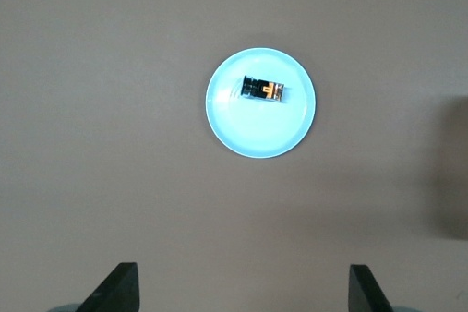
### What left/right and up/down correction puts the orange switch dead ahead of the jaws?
Right: 0.6 centimetres; up: 12.1 centimetres.

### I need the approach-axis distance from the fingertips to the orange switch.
Roughly 43.2 centimetres.

